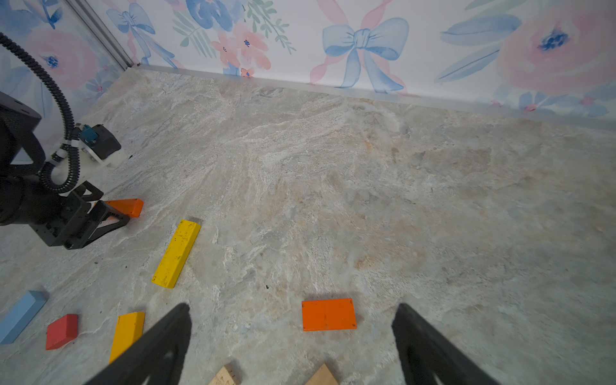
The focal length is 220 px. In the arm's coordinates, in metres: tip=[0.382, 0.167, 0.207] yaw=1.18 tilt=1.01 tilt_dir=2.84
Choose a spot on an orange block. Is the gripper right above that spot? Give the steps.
Orange block: at (330, 314)
Going straight down, the gripper lands at: (318, 325)
Offset right in the image ~ 0.014 m
Offset up in the image ~ 0.010 m
Image right, in the arm's axes = (cos(yaw), sin(yaw)) = (cos(1.18), sin(1.18)) = (0.381, 0.925)
Image up, in the arm's axes = (-sin(yaw), cos(yaw)) = (-0.925, 0.381)
Move = offset right * image right + offset up * image up = 0.014 * (0.381, 0.925) + 0.010 * (-0.925, 0.381) = (-0.004, 0.017) m
Goal = tip + move = (0.382, 0.167) + (-0.004, 0.017) = (0.378, 0.184) m
Distance to move = sqrt((-0.004)**2 + 0.017**2) = 0.017 m
Lined up (within 0.02 m)? 0.017 < 0.02, so yes
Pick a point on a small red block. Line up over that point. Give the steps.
Small red block: at (63, 329)
Going straight down, the gripper lands at: (318, 325)
Offset right in the image ~ -0.347 m
Offset up in the image ~ -0.006 m
Image right, in the arm's axes = (cos(yaw), sin(yaw)) = (cos(1.18), sin(1.18)) = (0.381, 0.925)
Image up, in the arm's axes = (-sin(yaw), cos(yaw)) = (-0.925, 0.381)
Move = offset right * image right + offset up * image up = -0.347 * (0.381, 0.925) + (-0.006) * (-0.925, 0.381) = (-0.127, -0.323) m
Goal = tip + move = (0.382, 0.167) + (-0.127, -0.323) = (0.255, -0.156) m
Distance to move = sqrt((-0.127)**2 + (-0.323)**2) = 0.347 m
Already lined up (within 0.02 m)? 0.347 >= 0.02, so no
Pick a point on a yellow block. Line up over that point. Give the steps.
Yellow block: at (180, 245)
Going straight down, the gripper lands at: (318, 325)
Offset right in the image ~ -0.199 m
Offset up in the image ~ 0.097 m
Image right, in the arm's axes = (cos(yaw), sin(yaw)) = (cos(1.18), sin(1.18)) = (0.381, 0.925)
Image up, in the arm's axes = (-sin(yaw), cos(yaw)) = (-0.925, 0.381)
Move = offset right * image right + offset up * image up = -0.199 * (0.381, 0.925) + 0.097 * (-0.925, 0.381) = (-0.166, -0.147) m
Goal = tip + move = (0.382, 0.167) + (-0.166, -0.147) = (0.216, 0.020) m
Distance to move = sqrt((-0.166)**2 + (-0.147)**2) = 0.222 m
Already lined up (within 0.02 m)? 0.222 >= 0.02, so no
